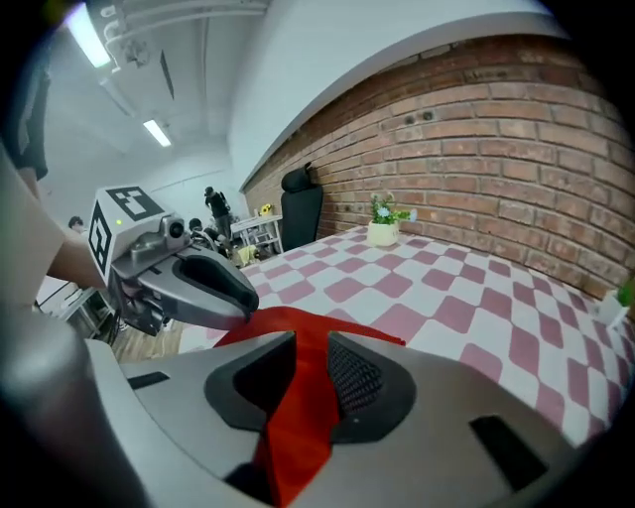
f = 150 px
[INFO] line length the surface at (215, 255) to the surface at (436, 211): 638mm.
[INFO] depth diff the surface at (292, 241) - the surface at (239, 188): -2016mm.
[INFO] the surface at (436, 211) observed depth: 428mm.
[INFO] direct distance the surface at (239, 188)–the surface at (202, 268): 3813mm.
